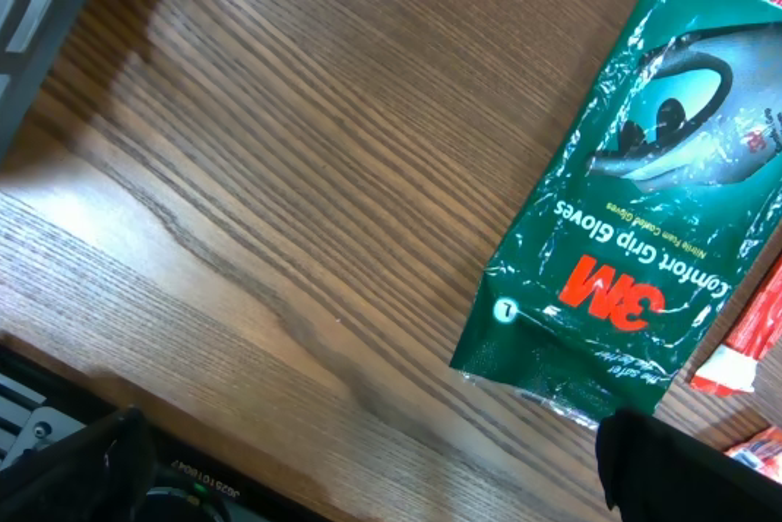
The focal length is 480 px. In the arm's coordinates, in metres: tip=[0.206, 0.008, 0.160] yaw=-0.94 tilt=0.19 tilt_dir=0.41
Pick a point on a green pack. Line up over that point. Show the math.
Green pack: pixel (711, 119)
Going straight down, the gripper lands at: (367, 241)
Offset right in the picture ≈ 0.173 m
Offset up in the picture ≈ 0.067 m
Picture right, in the arm's axes = (cos(yaw), sin(yaw)) = (cos(-0.94), sin(-0.94)) = (0.590, -0.808)
Picture up, in the arm's axes = (-sin(yaw), cos(yaw)) = (0.808, 0.590)
Move = offset right · picture right + offset up · picture up = 0.173 · (0.590, -0.808) + 0.067 · (0.808, 0.590) = (0.156, -0.100) m
Goal = tip + move = (0.206, 0.008) + (0.156, -0.100) = (0.362, -0.092) m
Length of the move = √(0.156² + (-0.100)²) = 0.185 m
Lined up to begin with (within 0.02 m)? 0.185 ≥ 0.02, so no
